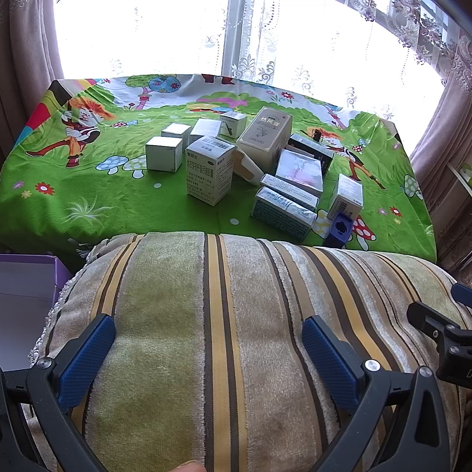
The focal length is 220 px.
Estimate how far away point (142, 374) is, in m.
0.09
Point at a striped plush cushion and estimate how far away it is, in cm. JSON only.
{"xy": [207, 374], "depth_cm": 8.8}
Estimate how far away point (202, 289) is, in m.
0.12
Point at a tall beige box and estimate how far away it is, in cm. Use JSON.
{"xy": [209, 156], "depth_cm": 21.2}
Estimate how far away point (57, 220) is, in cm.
23.5
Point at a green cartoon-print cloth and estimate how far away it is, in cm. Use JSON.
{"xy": [76, 184], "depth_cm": 27.8}
